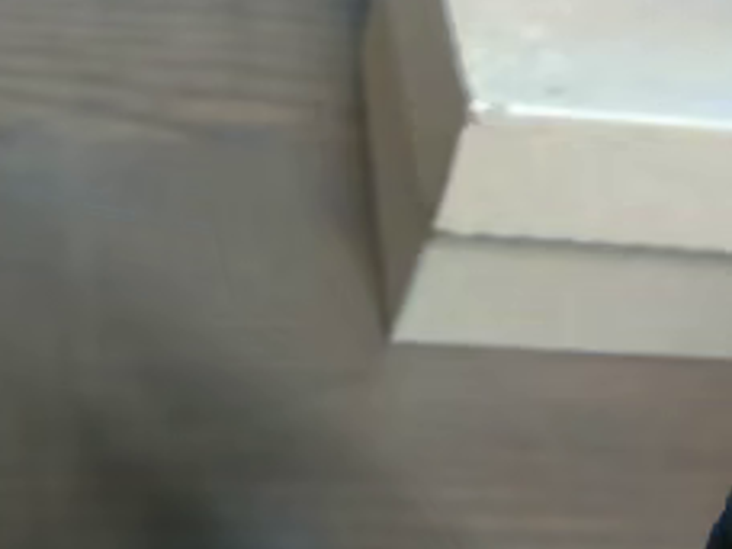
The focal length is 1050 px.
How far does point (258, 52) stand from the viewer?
40.0cm

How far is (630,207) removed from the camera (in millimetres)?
271

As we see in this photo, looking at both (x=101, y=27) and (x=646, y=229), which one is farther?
(x=101, y=27)

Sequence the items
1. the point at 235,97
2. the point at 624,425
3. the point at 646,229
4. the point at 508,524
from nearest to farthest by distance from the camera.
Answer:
the point at 646,229 → the point at 508,524 → the point at 624,425 → the point at 235,97

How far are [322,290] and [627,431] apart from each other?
3.94 inches

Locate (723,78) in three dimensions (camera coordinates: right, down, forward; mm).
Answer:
(87, -49, 268)

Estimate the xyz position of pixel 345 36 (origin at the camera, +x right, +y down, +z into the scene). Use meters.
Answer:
(-0.009, -0.095, 0.414)

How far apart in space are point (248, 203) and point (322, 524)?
0.114 metres

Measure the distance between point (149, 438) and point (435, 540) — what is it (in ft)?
0.273

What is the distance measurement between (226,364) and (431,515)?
0.238 feet

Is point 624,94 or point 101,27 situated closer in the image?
point 624,94

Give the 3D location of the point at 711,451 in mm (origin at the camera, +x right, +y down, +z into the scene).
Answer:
(100, 51, 330)

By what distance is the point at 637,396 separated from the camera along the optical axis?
0.337m

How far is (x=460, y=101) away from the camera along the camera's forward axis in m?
0.251

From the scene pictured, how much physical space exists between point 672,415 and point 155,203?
175 mm

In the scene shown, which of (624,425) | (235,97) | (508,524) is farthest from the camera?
(235,97)

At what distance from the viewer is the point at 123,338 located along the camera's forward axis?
31.4cm

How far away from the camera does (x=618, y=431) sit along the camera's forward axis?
0.328 metres

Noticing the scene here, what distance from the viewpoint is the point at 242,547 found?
0.932ft

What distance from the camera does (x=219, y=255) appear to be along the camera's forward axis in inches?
13.33

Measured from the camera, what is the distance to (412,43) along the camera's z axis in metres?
0.298

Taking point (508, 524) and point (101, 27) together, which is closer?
point (508, 524)

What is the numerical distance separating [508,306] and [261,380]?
0.075 meters
